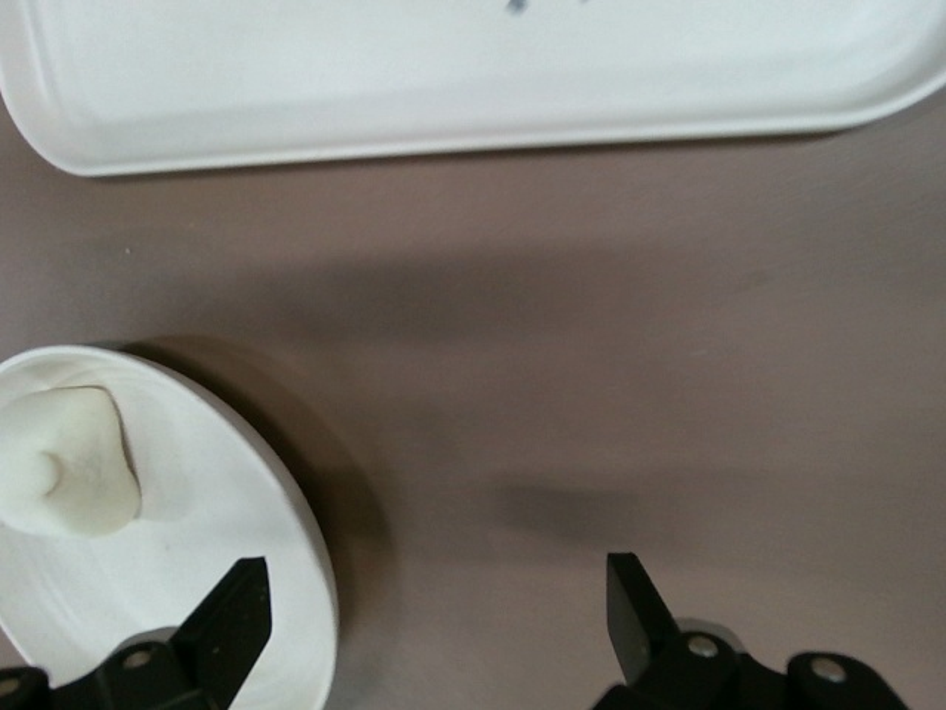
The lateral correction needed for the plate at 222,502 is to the left.
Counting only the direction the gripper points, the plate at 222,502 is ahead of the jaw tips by 7.2 cm.
